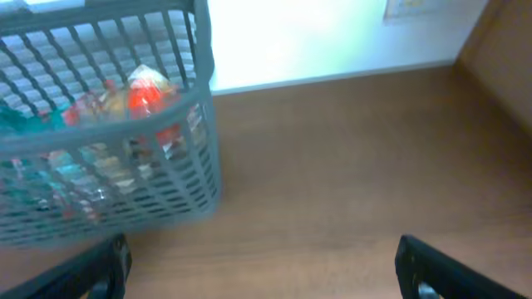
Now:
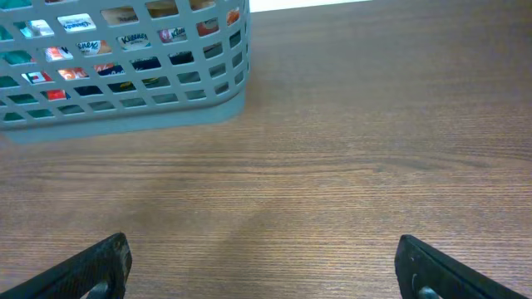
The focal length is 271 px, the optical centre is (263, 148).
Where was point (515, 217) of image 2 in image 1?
[386, 279]
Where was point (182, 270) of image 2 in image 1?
out of view
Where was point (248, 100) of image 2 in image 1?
[221, 194]
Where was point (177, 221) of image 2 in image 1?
out of view
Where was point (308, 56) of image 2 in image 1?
[262, 145]
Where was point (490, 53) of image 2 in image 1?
[386, 141]
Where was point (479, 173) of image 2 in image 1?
[370, 249]
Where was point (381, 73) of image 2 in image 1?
[315, 163]
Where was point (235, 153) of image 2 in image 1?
[216, 245]
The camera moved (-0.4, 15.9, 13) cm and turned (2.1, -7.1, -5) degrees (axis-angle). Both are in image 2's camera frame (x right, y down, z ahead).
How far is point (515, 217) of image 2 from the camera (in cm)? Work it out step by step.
In image 1: (386, 279)
Lens distortion: small
With the camera's turn undone = (386, 279) rotated by (-2.1, 7.1, 5) degrees = (418, 313)
Shift in x = 418 - 515 = -97 px
Pixels from centre = 418 - 263 = 155 px
Depth = (focal length * move right - pixels from centre * move ahead) / shift = (271 * (-0.4) - 155 * 13) / (-97) = (-108.4 - 2015) / (-97) = -2123.4 / (-97) = 21.9 cm
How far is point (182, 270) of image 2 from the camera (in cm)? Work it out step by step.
In image 1: out of view, so can't triangulate
Estimated depth ≈ 21.9 cm
